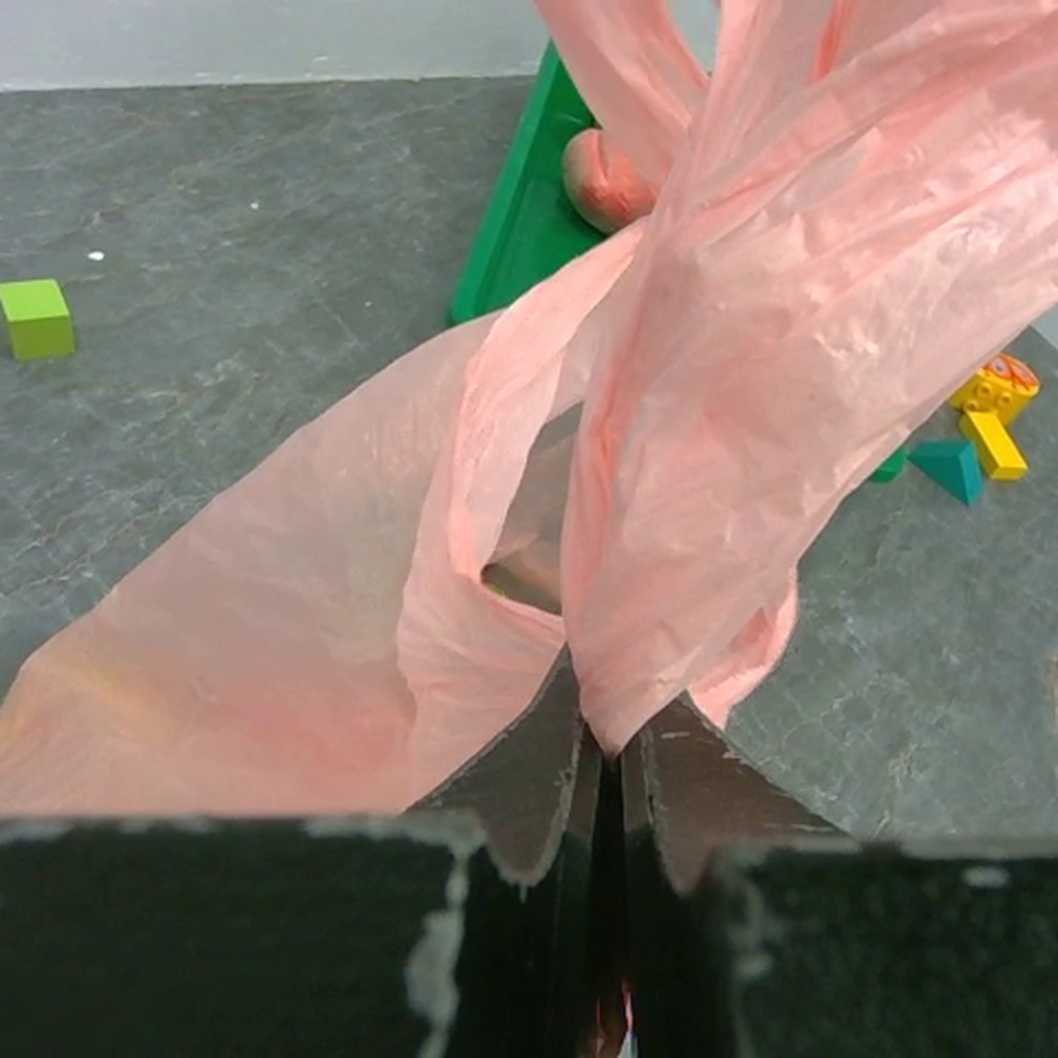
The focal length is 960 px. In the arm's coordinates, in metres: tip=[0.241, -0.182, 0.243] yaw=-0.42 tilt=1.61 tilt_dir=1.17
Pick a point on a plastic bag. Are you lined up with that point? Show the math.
Plastic bag: pixel (933, 155)
Spot straight below the gripper: (405, 1037)
Error right in the picture ≈ -0.001 m
Error up in the picture ≈ -0.012 m, ignoring height (the point only appears above the landing spot because of the viewpoint)
Picture right, in the arm's axes = (cos(yaw), sin(yaw)) = (cos(-0.42), sin(-0.42)) = (0.913, -0.408)
Picture up, in the arm's axes = (-sin(yaw), cos(yaw)) = (0.408, 0.913)
Move = error right · picture right + error up · picture up = -0.001 · (0.913, -0.408) + (-0.012) · (0.408, 0.913) = (-0.006, -0.011) m
Target = tip + move = (0.241, -0.182) + (-0.006, -0.011) = (0.235, -0.193) m
Length of the move = √((-0.006)² + (-0.011)²) = 0.013 m
Lined up (within 0.02 m)? 0.013 < 0.02, so yes
